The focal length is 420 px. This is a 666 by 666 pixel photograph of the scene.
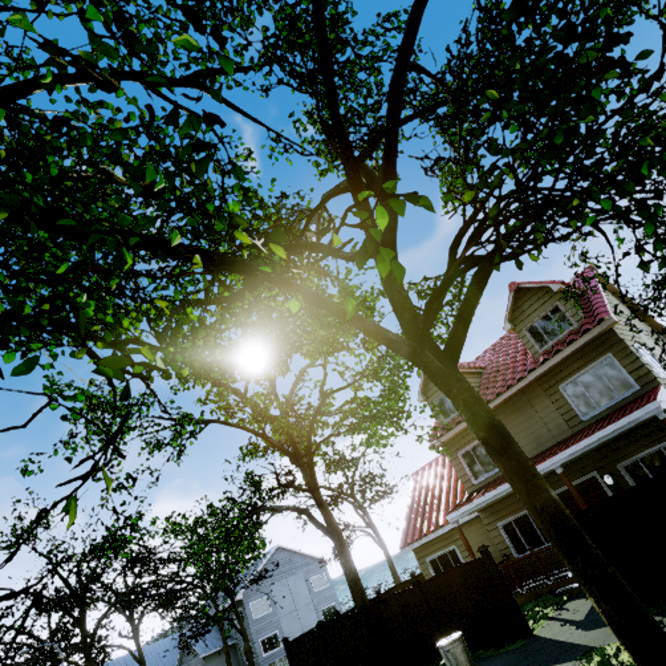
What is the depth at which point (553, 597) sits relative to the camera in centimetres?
1179

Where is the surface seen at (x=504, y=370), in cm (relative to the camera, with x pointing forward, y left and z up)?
(1686, -696, -155)

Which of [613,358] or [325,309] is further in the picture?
[613,358]

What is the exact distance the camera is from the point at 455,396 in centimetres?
721

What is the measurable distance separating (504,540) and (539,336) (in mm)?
7823

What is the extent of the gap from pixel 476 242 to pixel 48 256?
10.2 m

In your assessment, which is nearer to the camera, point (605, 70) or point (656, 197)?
point (605, 70)

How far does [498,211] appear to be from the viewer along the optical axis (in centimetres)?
502

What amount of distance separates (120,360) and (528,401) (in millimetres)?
15676

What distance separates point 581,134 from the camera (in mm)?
8752

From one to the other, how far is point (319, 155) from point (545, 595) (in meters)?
16.1

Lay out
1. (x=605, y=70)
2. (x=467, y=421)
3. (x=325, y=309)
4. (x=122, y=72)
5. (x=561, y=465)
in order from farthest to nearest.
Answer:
(x=561, y=465) → (x=122, y=72) → (x=467, y=421) → (x=325, y=309) → (x=605, y=70)

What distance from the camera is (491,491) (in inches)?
550

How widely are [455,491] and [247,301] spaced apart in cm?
1389

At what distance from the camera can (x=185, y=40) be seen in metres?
2.33

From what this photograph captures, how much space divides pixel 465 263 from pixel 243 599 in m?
41.0

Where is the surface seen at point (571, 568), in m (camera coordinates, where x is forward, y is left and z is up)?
(6.27, -3.70, -3.65)

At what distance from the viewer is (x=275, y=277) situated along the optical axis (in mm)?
6271

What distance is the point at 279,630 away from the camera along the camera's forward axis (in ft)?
124

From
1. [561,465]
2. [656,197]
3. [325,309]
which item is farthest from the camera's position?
[561,465]

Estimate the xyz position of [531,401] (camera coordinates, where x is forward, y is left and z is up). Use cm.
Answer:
(1519, -727, -252)

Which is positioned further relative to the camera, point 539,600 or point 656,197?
point 539,600

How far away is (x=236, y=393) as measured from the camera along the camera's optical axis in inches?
842
